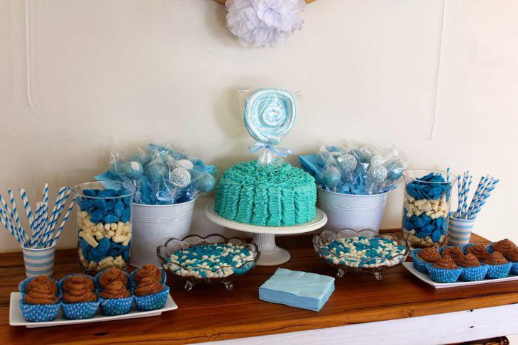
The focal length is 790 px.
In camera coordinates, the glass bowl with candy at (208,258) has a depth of 168 centimeters.
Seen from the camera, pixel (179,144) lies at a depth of 189 centimeters.
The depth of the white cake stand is 185 centimeters.
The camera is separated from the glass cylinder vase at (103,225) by 165 centimeters.
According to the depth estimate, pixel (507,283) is 178 centimeters from the camera.
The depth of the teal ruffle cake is 173 centimeters.
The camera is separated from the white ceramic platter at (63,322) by 148 centimeters.
